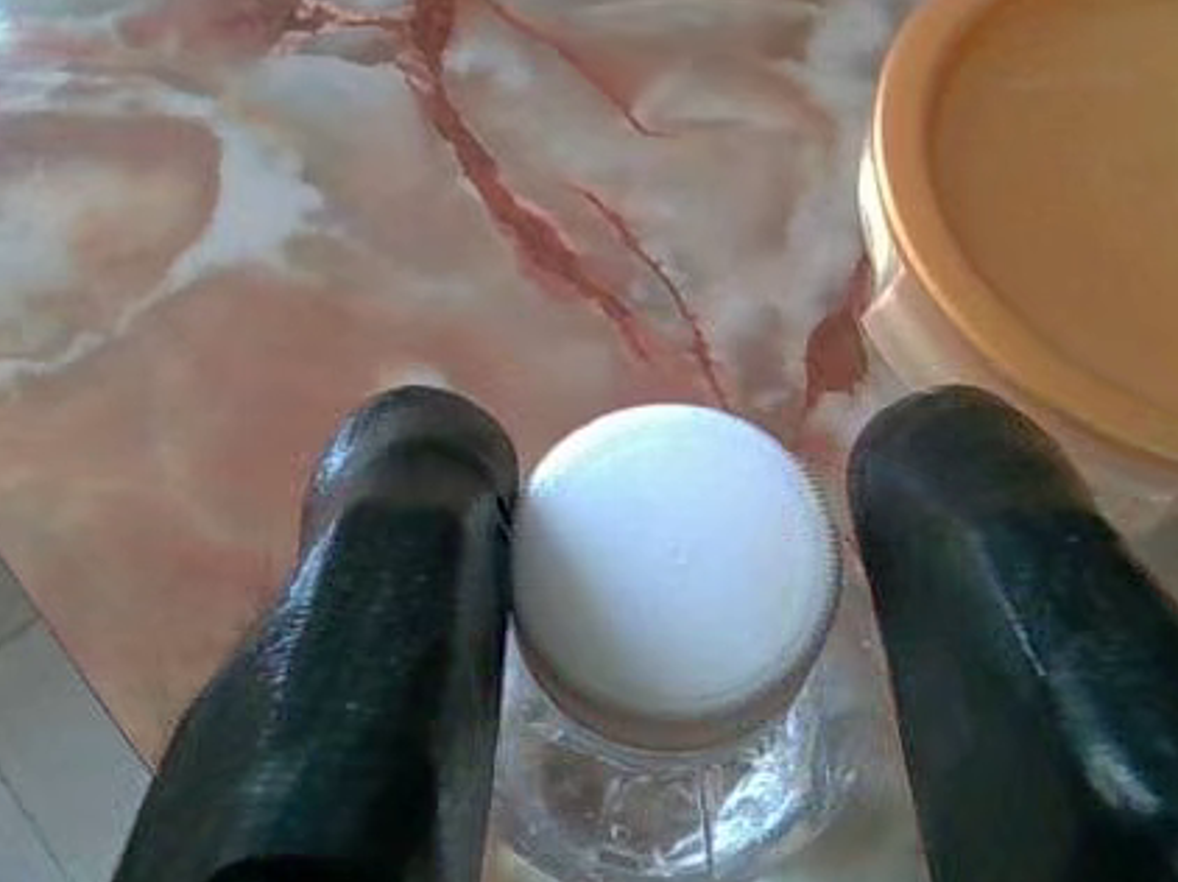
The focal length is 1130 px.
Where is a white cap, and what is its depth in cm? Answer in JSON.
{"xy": [674, 554], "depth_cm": 9.6}
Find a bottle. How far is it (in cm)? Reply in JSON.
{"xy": [674, 735], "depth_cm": 9.3}
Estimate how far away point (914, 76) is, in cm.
20.2
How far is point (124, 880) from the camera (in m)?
0.061
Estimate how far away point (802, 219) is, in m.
0.256
